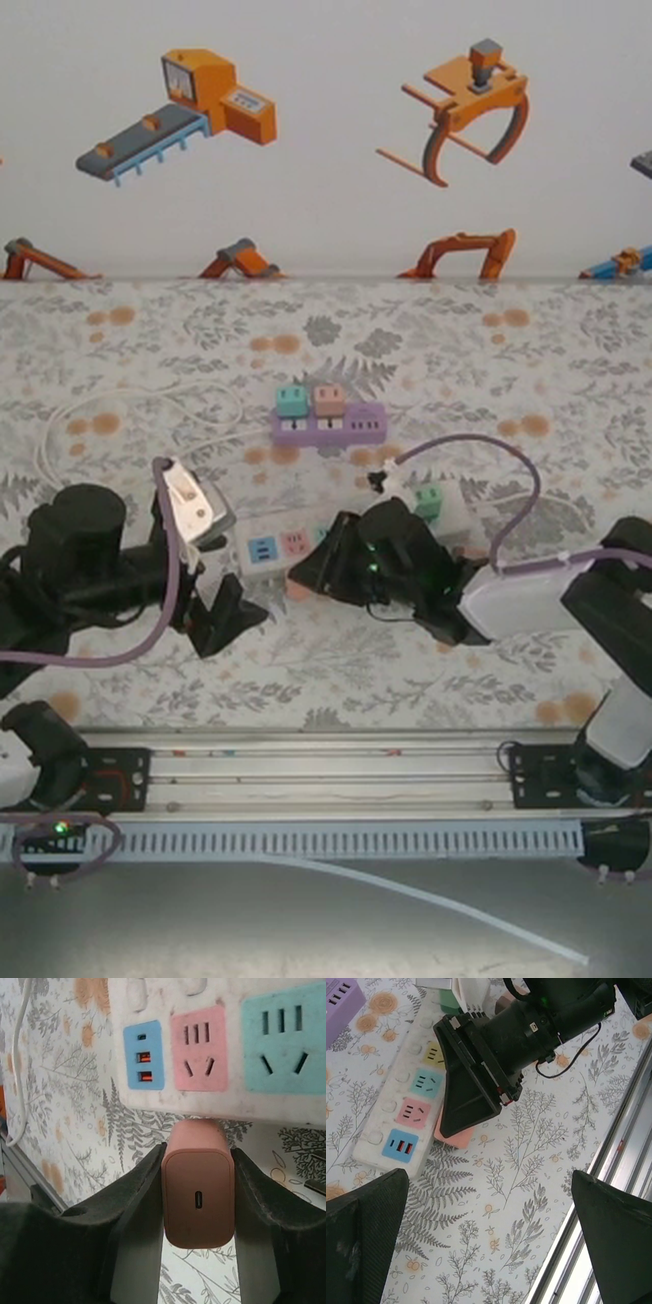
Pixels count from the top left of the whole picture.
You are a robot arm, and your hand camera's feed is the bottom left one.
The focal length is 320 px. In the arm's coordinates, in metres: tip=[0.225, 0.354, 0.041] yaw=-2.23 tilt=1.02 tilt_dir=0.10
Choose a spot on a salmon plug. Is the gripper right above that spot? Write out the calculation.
Salmon plug: pixel (198, 1196)
Where the gripper would land: (240, 1143)
Error right in the image ≈ 0.024 m, ignoring height (the point only appears left of the landing spot because of the viewpoint)
Error up in the image ≈ -0.005 m
Image right, in the arm's axes = (cos(yaw), sin(yaw)) = (cos(-2.23), sin(-2.23)) = (-0.612, -0.790)
Image up, in the arm's axes = (-sin(yaw), cos(yaw)) = (0.790, -0.612)
Move = error right × image right + error up × image up = 0.024 × (-0.612, -0.790) + (-0.005) × (0.790, -0.612) = (-0.019, -0.016) m
Goal = tip + move = (0.225, 0.354) + (-0.019, -0.016) = (0.206, 0.338) m
Length of the move = √((-0.019)² + (-0.016)²) = 0.025 m
Lined up (within 0.02 m)? 0.025 ≥ 0.02, so no
